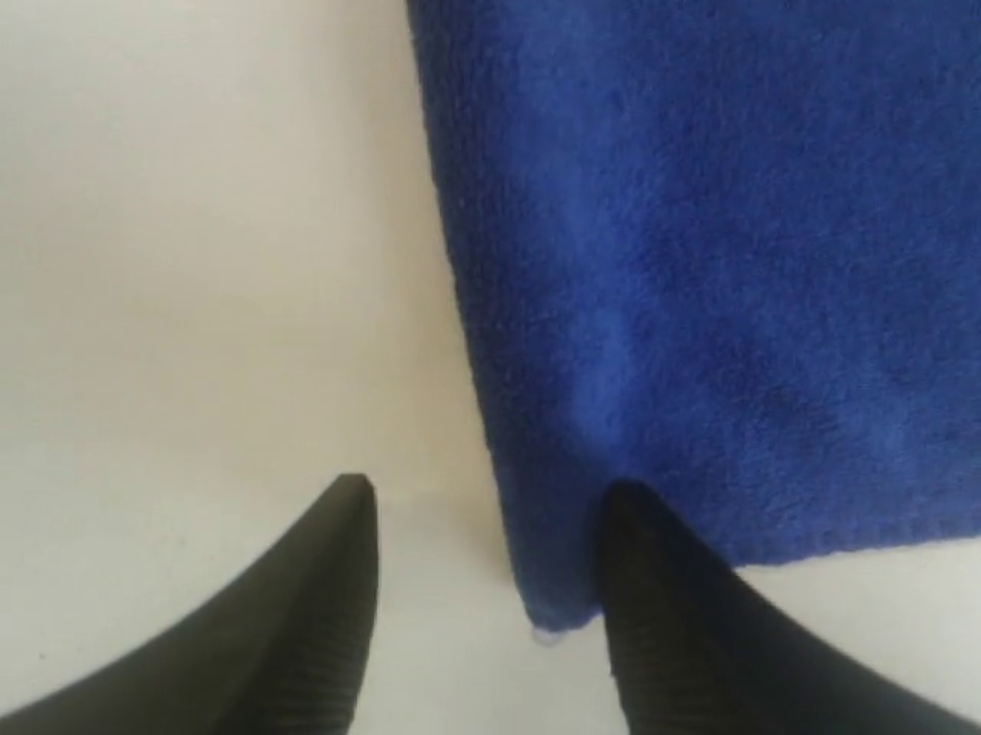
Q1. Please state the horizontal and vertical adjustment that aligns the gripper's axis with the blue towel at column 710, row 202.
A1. Right 3.8 centimeters and up 4.8 centimeters.

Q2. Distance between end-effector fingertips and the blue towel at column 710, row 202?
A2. Roughly 6.6 centimeters.

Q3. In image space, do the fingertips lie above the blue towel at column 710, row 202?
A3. No.

